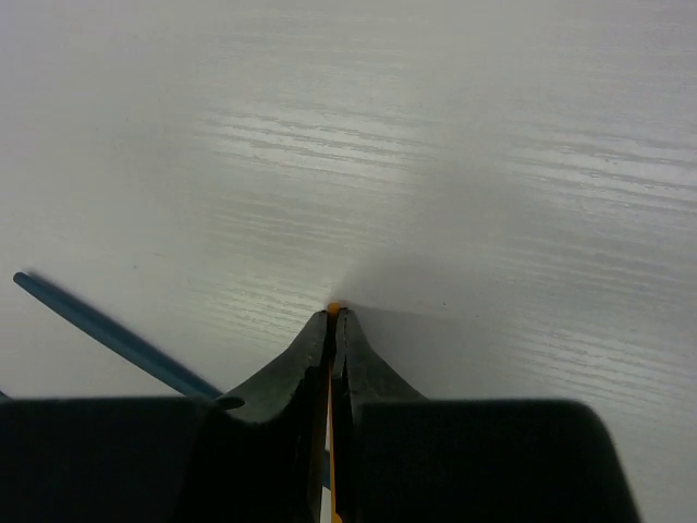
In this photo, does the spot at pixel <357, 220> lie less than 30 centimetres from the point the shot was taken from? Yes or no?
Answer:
yes
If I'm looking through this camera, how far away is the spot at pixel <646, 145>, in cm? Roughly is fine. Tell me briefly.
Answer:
The spot at pixel <646, 145> sits about 12 centimetres away.
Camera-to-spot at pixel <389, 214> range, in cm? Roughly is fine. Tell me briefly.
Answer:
Maybe 14 centimetres.
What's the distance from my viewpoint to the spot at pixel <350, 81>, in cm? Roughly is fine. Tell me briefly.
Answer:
It's 14 centimetres away.
